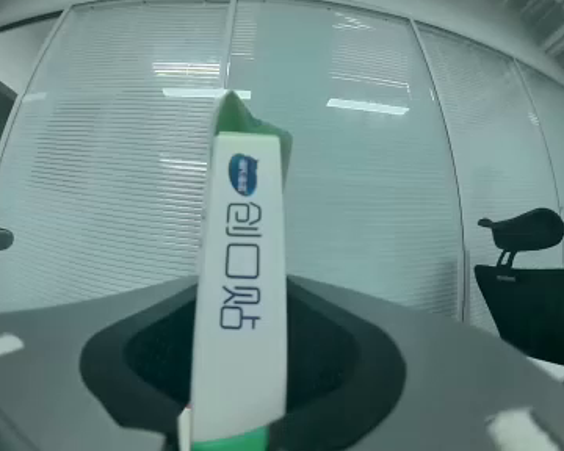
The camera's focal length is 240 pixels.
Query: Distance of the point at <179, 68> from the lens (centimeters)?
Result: Approximately 80.6 centimeters.
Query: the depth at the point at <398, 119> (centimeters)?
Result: Approximately 95.0 centimeters.
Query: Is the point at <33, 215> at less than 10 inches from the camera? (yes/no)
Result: No.
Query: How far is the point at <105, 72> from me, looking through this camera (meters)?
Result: Approximately 0.750 meters.
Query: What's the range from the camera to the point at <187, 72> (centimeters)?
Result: Approximately 81.1 centimeters.
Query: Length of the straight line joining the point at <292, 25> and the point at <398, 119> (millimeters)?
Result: Approximately 695 millimeters.
